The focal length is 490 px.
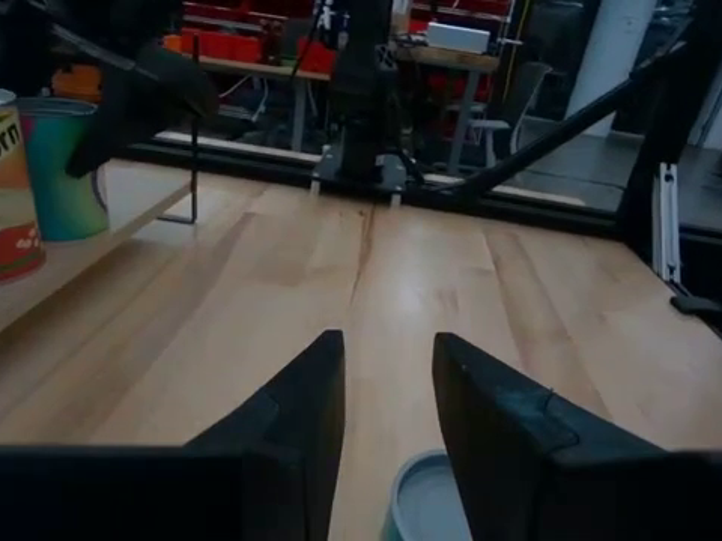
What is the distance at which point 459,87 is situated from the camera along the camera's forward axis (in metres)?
2.673

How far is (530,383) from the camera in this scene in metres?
0.080

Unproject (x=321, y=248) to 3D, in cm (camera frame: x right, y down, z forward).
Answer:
(-4.1, -2.2, 49.7)

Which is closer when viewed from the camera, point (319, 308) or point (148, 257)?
point (319, 308)

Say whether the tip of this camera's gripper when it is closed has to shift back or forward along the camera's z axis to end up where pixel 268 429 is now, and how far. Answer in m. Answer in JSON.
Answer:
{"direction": "back", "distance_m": 0.047}

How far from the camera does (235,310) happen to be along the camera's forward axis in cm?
37.2

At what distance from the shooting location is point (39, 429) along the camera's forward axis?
0.803 ft

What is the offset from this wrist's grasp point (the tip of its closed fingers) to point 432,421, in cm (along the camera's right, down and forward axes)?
(3.5, 7.2, 18.6)

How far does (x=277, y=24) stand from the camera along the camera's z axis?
2.920m

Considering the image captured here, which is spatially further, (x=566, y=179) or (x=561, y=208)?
(x=566, y=179)

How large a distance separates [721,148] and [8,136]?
5.381 m

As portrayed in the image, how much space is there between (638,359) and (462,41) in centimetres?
219.2

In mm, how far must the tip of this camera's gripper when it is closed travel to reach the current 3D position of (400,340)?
263

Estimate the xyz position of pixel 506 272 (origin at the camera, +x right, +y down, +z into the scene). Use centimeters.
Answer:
(15.0, 0.3, 50.7)

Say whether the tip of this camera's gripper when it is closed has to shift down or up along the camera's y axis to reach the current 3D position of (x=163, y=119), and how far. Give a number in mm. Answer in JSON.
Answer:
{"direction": "up", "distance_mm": 124}

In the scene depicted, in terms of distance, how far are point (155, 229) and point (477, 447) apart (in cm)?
46.2

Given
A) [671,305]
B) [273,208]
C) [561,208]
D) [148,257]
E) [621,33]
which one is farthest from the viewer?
[621,33]

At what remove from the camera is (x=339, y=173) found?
0.660 metres

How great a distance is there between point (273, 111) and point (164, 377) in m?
3.327

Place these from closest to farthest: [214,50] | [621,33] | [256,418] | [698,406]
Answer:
[256,418], [698,406], [214,50], [621,33]

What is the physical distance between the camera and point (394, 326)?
0.384 m

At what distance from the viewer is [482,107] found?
2.782m

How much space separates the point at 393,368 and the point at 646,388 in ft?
0.621

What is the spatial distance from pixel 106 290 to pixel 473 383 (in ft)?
1.175

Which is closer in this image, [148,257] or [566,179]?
[148,257]

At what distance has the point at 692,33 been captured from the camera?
53.2 cm

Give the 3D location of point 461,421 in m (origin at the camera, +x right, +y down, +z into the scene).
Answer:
(0.018, 0.027, 0.088)
